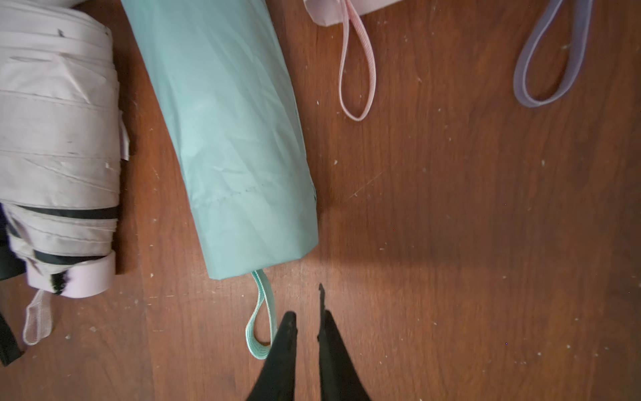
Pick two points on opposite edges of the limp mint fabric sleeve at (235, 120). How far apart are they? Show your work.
True span ≈ 6.7 cm
Edge pixels: (172, 141), (295, 102)
Apparent span = √((295 − 172)² + (141 − 102)²) = 129 px
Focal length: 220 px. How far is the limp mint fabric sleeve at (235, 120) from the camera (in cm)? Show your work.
Distance = focal length × true span / apparent span = 220 × 6.7 / 129 = 11.4 cm
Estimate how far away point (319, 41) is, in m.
0.132
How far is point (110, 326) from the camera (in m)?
0.172
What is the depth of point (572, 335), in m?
0.139
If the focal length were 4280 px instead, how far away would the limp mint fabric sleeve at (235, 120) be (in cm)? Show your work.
Distance = focal length × true span / apparent span = 4280 × 6.7 / 129 = 222.3 cm
